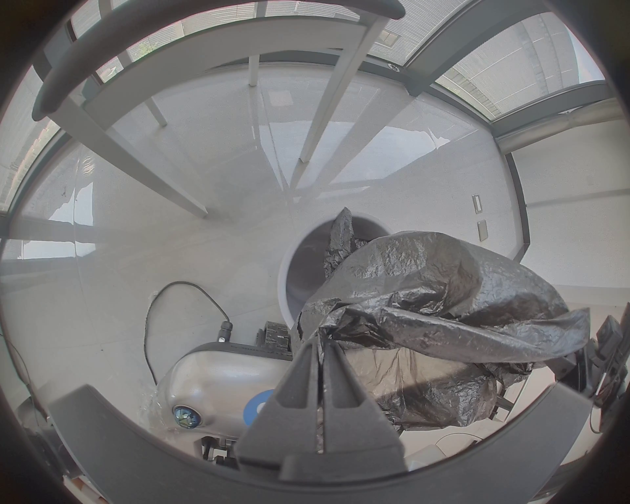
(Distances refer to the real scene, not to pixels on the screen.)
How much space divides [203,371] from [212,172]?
1.537ft

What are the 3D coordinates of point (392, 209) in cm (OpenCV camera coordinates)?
(27.4, -15.5, 56.3)

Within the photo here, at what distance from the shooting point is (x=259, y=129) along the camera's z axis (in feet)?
1.424

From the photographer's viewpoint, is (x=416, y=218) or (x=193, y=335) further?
(x=416, y=218)

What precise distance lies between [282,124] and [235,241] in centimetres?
39.4

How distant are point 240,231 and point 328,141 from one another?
1.310 feet

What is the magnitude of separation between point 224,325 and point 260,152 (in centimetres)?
46.8

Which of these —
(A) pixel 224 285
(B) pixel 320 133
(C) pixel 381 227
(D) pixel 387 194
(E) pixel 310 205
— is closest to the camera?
(C) pixel 381 227

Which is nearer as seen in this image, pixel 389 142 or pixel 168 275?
pixel 168 275

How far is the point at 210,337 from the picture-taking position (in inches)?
15.59

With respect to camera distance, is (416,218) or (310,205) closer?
(310,205)

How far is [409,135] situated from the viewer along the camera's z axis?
60.2 cm

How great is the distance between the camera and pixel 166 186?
208mm

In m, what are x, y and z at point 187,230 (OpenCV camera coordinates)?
(-0.341, -0.059, 0.384)

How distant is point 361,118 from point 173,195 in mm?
664

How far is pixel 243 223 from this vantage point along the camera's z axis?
42.8 centimetres

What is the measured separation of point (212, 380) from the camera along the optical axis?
0.623 ft

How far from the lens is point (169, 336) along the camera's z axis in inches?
14.19

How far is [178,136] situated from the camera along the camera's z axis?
36.1 cm

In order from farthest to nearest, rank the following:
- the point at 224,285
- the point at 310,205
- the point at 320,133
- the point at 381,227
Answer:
the point at 310,205 → the point at 224,285 → the point at 320,133 → the point at 381,227

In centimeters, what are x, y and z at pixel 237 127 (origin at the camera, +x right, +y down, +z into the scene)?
(-23.9, -38.0, 41.4)

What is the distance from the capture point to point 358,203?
52.4 centimetres

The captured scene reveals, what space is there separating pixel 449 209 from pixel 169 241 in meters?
1.081
